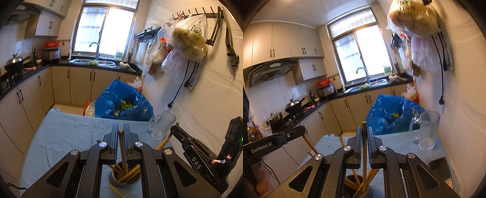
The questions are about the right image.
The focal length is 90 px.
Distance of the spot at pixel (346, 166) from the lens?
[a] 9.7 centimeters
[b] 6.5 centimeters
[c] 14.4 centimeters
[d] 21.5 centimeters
b

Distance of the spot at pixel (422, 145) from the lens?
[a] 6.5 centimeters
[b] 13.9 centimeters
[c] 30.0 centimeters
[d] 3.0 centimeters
c

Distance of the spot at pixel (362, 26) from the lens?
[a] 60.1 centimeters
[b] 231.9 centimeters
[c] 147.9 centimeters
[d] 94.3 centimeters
c

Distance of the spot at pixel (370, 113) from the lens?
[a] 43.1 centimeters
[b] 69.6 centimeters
b

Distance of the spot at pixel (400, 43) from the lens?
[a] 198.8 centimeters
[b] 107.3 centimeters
b

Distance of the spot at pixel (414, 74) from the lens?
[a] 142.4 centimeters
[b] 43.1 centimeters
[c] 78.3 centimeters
c

